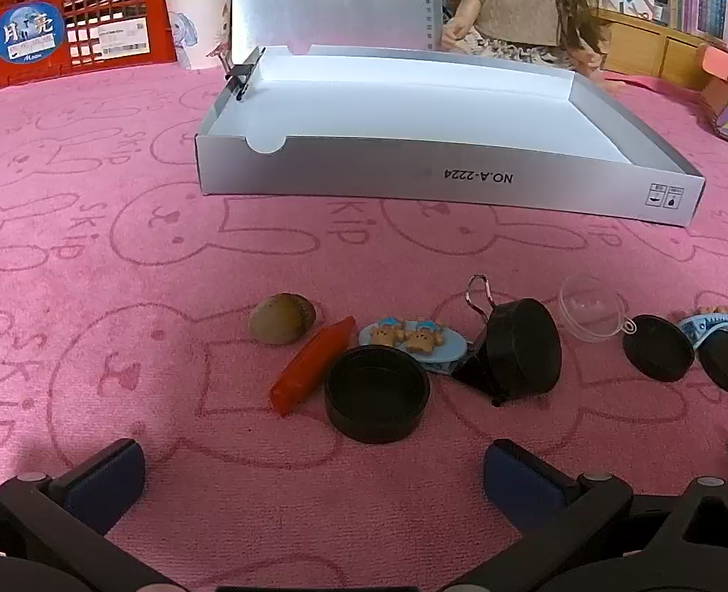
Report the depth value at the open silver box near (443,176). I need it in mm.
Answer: Somewhere near 273 millimeters.
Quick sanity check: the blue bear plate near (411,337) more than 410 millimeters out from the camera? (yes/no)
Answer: No.
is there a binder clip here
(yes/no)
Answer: Yes.
